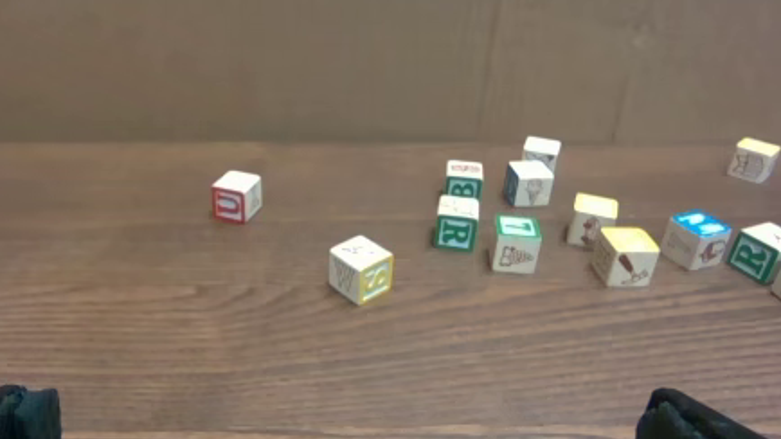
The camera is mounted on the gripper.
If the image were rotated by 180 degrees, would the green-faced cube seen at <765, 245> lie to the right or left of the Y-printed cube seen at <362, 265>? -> left
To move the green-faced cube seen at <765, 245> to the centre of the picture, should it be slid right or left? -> left
